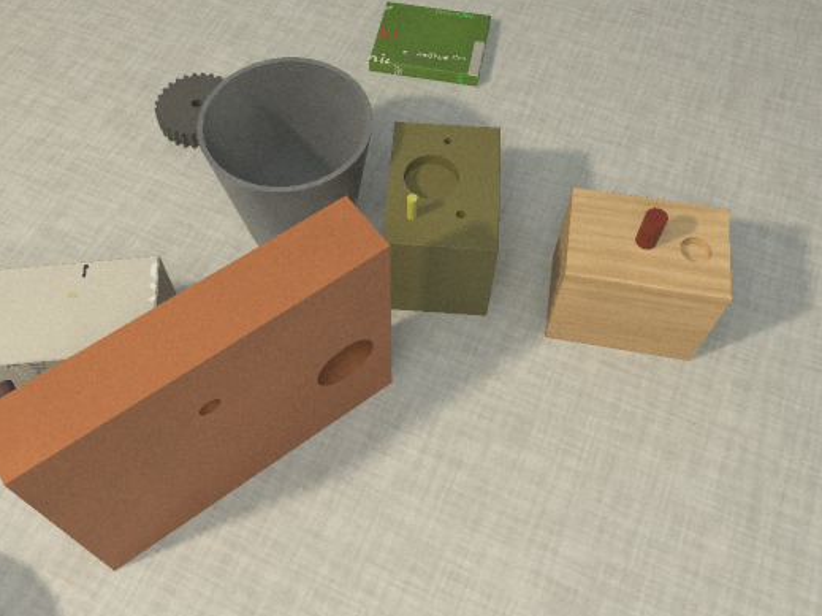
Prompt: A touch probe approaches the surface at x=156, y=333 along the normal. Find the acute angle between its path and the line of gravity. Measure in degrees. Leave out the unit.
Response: 0

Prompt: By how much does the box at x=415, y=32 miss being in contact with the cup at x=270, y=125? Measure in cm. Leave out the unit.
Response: 9.0

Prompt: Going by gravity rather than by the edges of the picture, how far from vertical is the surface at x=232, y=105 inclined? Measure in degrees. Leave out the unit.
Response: 9

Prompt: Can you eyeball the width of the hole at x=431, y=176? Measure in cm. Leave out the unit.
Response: 2.9

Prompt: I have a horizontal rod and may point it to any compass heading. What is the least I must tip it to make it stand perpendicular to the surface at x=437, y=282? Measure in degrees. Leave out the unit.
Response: 0

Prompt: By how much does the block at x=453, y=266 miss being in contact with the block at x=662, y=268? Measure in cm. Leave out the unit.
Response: 3.3

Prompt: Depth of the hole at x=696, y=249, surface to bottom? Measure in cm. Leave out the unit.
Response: 0.6

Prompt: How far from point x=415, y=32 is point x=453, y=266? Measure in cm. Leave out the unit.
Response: 21.5

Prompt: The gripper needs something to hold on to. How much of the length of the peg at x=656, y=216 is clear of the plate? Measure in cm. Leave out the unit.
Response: 2.1

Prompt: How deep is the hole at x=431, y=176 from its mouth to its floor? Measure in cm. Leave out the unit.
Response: 0.8

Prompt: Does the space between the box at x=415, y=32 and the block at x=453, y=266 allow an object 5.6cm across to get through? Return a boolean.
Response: True

